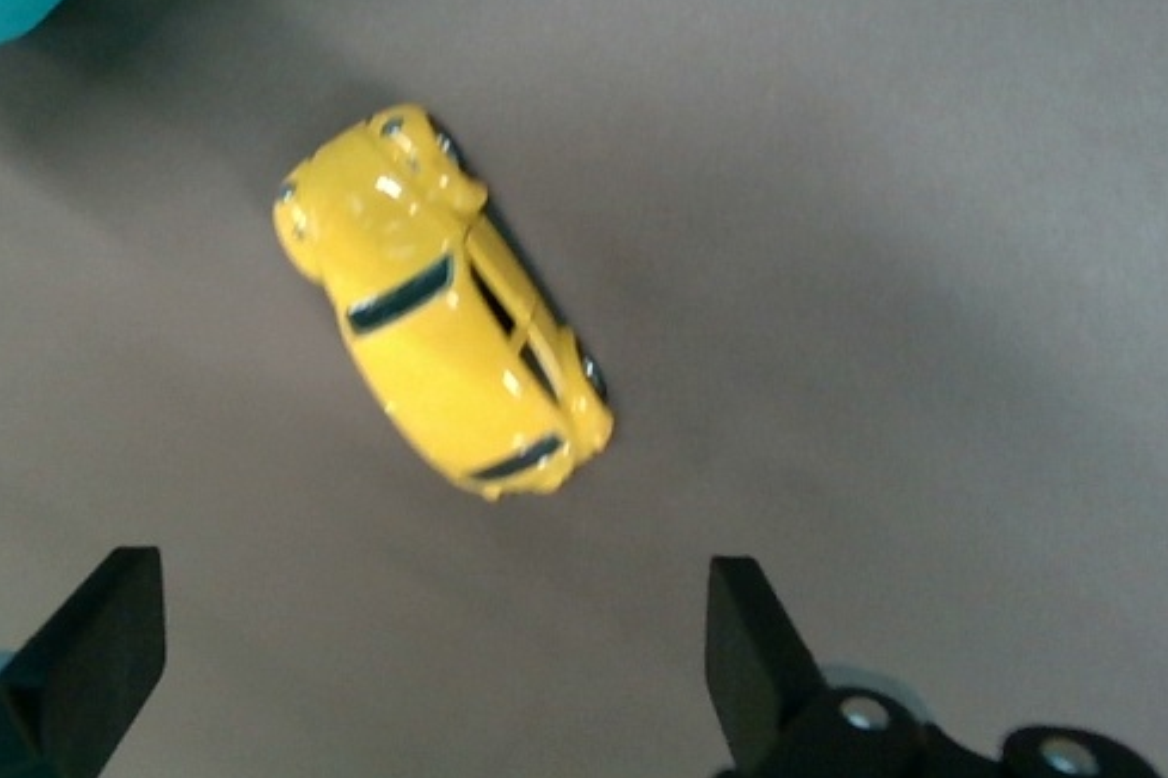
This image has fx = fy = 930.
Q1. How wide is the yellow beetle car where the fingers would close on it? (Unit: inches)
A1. Somewhere near 1.9 inches.

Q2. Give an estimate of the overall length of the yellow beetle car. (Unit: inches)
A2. 4.1 inches or so.

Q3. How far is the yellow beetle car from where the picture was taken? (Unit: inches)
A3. Around 8.5 inches.

